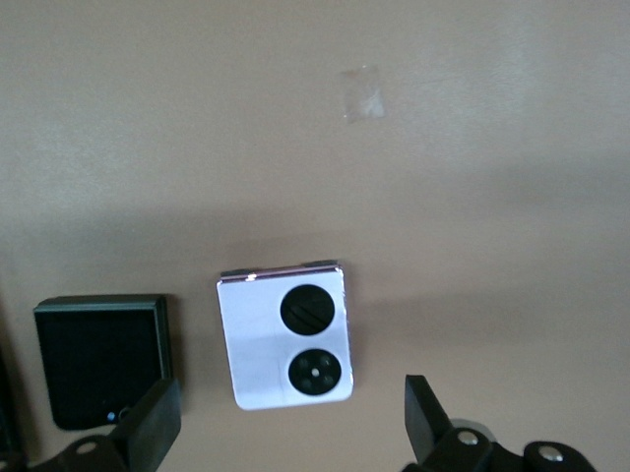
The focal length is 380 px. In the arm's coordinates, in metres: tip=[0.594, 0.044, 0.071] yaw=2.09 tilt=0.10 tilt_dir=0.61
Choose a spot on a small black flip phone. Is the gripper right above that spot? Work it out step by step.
Small black flip phone: at (99, 360)
Where the gripper would land: (300, 323)
Gap right in the image ~ -0.123 m
Gap up in the image ~ -0.021 m
Image right, in the arm's axes = (cos(yaw), sin(yaw)) = (cos(2.09), sin(2.09)) = (-0.496, 0.868)
Image up, in the arm's axes = (-sin(yaw), cos(yaw)) = (-0.868, -0.496)
Move = gap right * image right + gap up * image up = -0.123 * (-0.496, 0.868) + (-0.021) * (-0.868, -0.496) = (0.079, -0.096) m
Target = tip + move = (0.594, 0.044) + (0.079, -0.096) = (0.673, -0.052) m
Length of the move = sqrt(0.079**2 + (-0.096)**2) = 0.124 m
Lined up (within 0.02 m)? 0.124 >= 0.02, so no
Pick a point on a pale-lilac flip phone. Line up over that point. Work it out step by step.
Pale-lilac flip phone: at (285, 335)
Where the gripper would land: (300, 323)
Gap right in the image ~ -0.009 m
Gap up in the image ~ -0.008 m
Image right, in the arm's axes = (cos(yaw), sin(yaw)) = (cos(2.09), sin(2.09)) = (-0.496, 0.868)
Image up, in the arm's axes = (-sin(yaw), cos(yaw)) = (-0.868, -0.496)
Move = gap right * image right + gap up * image up = -0.009 * (-0.496, 0.868) + (-0.008) * (-0.868, -0.496) = (0.011, -0.004) m
Target = tip + move = (0.594, 0.044) + (0.011, -0.004) = (0.605, 0.040) m
Length of the move = sqrt(0.011**2 + (-0.004)**2) = 0.012 m
Lined up before the move (within 0.02 m)? 0.012 < 0.02, so yes
